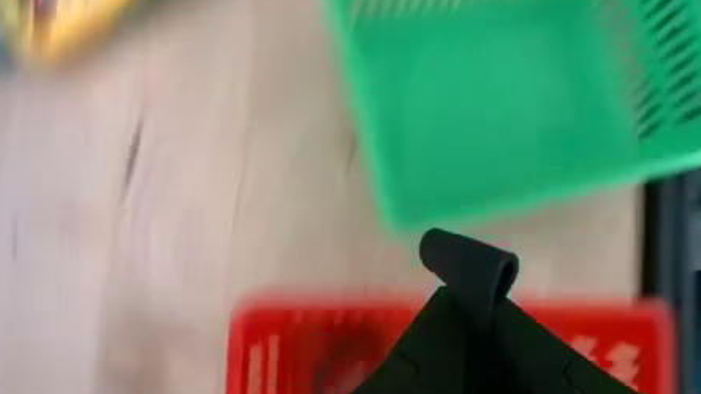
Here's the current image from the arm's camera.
1. what depth is the point at [290, 21] at
(in centimetres) Number only.
23.1
2. In the actual world, the point at [290, 21] is how far from the green basket located at [538, 73]? (in centimetres) Number only.
11.7
3. depth from camera for the point at [341, 386]
(in centimetres) Number only.
18.3
4. distance from the point at [347, 239] to the point at [222, 174]? (in centimetres) Number only.
5.8
5. Camera distance of the green basket located at [538, 73]? (in centimetres) Number only.
23.9
6. Distance of the point at [341, 386] relative to the point at [40, 67]? (in centimetres) Number only.
17.2
